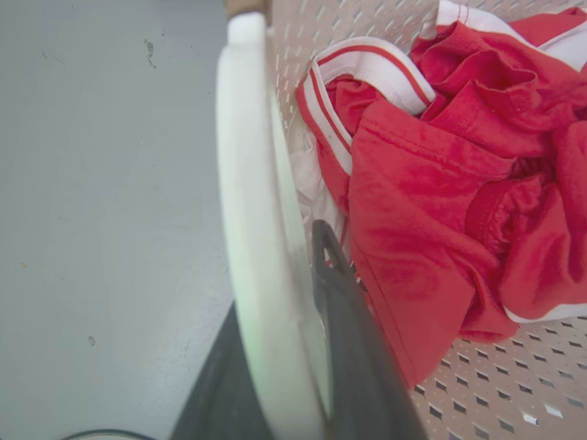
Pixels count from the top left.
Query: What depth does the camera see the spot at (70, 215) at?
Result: Depth: 43.5 cm.
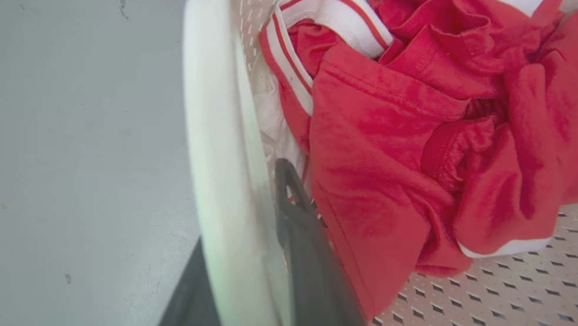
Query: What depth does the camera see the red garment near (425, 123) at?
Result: Depth: 20.2 cm.
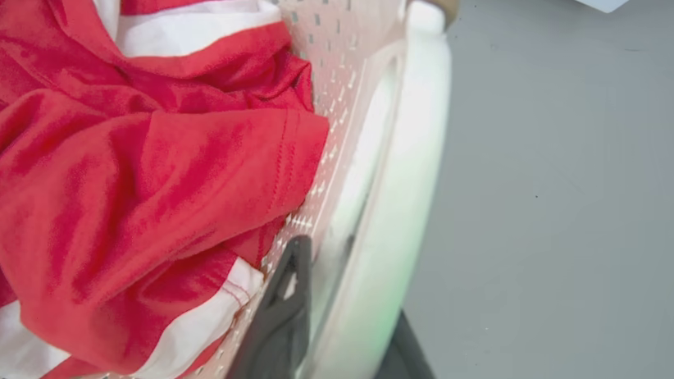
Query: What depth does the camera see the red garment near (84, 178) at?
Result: Depth: 15.3 cm.
